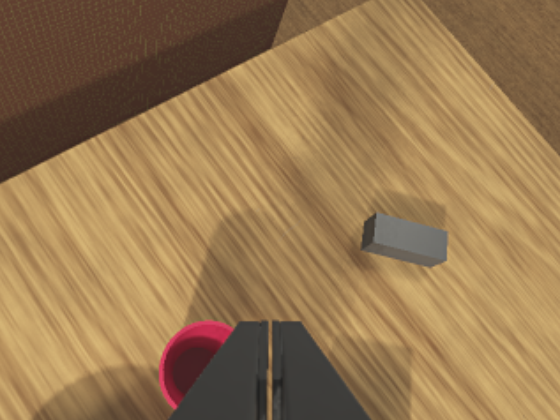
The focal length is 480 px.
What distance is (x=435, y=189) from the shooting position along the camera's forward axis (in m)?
0.58

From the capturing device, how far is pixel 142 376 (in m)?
0.43

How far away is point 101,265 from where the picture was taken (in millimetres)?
457

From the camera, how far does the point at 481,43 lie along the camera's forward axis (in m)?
1.57

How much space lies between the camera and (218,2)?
2.584 feet

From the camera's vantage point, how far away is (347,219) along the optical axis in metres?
0.54

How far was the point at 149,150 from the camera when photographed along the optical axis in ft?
1.66

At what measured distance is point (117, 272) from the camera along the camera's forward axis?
458 mm

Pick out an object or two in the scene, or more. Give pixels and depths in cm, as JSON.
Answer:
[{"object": "cup", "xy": [189, 357], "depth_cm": 44.6}, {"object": "block", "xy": [405, 240], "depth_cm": 50.6}]
